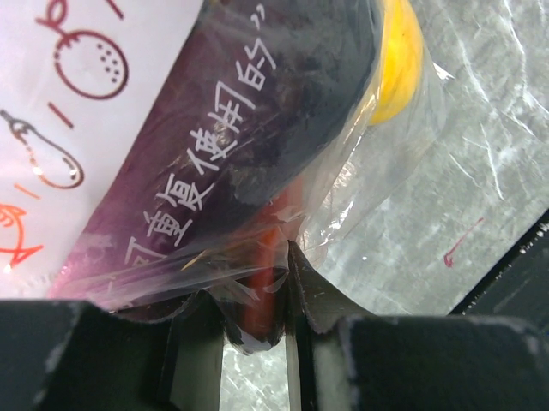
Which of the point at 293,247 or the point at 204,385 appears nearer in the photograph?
the point at 204,385

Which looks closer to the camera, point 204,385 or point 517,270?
point 204,385

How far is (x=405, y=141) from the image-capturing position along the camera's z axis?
0.691 ft

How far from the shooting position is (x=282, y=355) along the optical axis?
26.7cm

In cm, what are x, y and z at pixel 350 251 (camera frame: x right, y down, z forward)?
(5.4, 3.1, 23.6)

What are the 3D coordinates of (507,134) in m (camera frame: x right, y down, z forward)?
(0.146, -0.046, 0.207)

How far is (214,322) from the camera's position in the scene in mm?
97

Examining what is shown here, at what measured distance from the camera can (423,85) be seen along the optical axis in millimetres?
198

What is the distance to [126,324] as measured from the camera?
4.3 centimetres

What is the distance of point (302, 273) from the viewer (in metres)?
0.10

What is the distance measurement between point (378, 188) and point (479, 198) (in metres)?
0.07

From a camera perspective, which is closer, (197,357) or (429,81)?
(197,357)

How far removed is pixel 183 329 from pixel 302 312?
0.084ft

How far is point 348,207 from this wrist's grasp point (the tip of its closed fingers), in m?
0.10

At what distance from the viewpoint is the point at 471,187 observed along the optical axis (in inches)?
8.62

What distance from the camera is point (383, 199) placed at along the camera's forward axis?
22.3 centimetres

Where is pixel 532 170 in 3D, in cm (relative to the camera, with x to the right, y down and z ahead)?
(16.7, -2.4, 21.4)

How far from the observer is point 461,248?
233mm

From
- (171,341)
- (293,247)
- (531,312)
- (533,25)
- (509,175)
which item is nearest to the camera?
(171,341)

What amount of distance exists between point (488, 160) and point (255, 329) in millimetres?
190

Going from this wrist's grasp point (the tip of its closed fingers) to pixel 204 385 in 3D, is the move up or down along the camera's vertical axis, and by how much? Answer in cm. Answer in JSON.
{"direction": "down", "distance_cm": 2.9}

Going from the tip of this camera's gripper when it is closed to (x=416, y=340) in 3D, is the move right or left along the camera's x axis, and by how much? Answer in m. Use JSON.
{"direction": "right", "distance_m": 0.019}

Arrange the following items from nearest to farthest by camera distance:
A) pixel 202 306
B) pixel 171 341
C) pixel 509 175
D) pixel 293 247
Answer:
1. pixel 171 341
2. pixel 202 306
3. pixel 293 247
4. pixel 509 175

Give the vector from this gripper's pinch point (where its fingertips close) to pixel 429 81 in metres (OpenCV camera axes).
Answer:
(0.099, -0.093, 0.049)

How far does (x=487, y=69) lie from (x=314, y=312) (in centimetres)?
19.9

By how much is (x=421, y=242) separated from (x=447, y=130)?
7.7 centimetres

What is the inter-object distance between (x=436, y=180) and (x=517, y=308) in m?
0.12
